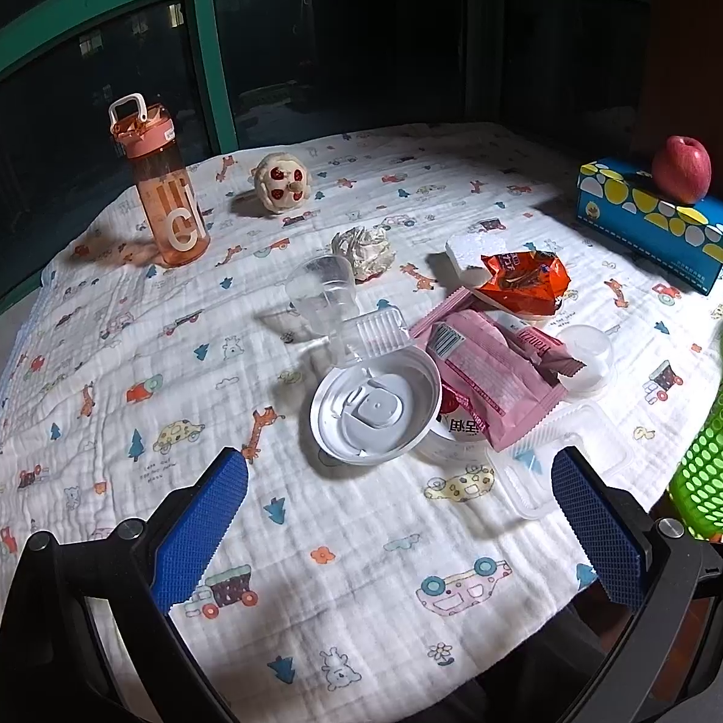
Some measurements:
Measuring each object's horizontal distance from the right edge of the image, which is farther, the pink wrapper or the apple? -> the pink wrapper
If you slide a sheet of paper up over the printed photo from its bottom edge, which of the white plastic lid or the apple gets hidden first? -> the white plastic lid
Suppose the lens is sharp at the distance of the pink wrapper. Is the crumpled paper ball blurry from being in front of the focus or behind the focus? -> behind the focus
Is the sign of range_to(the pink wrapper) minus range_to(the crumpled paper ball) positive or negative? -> negative
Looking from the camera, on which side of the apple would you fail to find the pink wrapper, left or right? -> right
